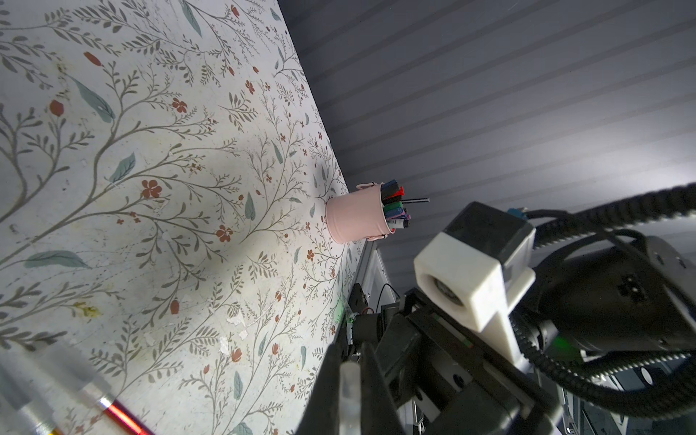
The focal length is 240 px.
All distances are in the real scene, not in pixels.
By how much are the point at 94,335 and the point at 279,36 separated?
1.585 feet

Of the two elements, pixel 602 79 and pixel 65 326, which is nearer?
pixel 65 326

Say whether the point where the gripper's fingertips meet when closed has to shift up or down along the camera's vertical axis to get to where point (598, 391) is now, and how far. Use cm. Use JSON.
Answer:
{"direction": "down", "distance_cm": 2.8}

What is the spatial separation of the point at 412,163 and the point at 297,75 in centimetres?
31.8

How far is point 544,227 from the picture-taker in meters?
0.117

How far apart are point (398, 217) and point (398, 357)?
1.058 feet

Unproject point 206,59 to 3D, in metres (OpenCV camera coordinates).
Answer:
(-0.164, -0.172, 0.283)

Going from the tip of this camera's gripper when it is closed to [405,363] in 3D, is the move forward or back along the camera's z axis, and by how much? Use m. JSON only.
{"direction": "forward", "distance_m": 0.055}

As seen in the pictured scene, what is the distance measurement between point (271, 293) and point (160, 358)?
5.08 inches

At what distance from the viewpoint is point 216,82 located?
0.954 ft

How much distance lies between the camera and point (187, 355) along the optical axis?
203 millimetres

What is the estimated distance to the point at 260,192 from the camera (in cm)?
32.2

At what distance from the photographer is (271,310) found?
0.299 metres

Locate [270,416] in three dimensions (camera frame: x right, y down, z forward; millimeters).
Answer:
(-83, 204, 266)

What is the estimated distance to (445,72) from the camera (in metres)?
0.506

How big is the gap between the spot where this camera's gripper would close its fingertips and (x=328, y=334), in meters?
0.337

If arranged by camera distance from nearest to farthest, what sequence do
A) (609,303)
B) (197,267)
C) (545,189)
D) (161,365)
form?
(609,303) → (161,365) → (197,267) → (545,189)

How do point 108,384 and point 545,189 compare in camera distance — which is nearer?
point 108,384

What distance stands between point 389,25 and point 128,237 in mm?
550

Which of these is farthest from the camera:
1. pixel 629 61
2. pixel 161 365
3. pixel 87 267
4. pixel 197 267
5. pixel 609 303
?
pixel 629 61

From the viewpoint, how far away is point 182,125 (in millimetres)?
240

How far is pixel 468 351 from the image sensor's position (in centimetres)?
14.2

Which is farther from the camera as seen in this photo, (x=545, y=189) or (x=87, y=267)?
(x=545, y=189)

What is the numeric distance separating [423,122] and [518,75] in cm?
18.9

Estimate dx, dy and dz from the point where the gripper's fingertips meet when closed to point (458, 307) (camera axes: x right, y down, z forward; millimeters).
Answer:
(49, -13, 13)

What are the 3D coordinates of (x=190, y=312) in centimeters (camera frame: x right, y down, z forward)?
(-13.6, 7.7, 21.2)

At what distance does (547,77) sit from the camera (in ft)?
1.538
